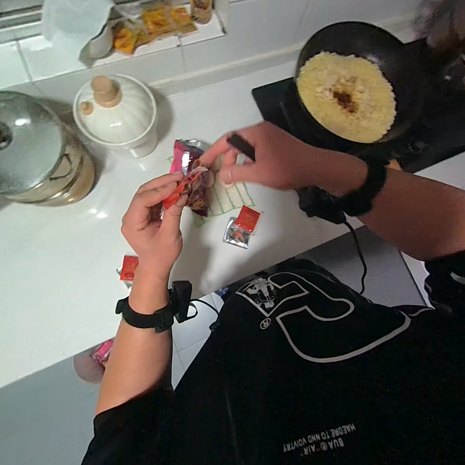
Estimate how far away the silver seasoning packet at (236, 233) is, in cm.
57.7
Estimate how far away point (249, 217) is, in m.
0.581
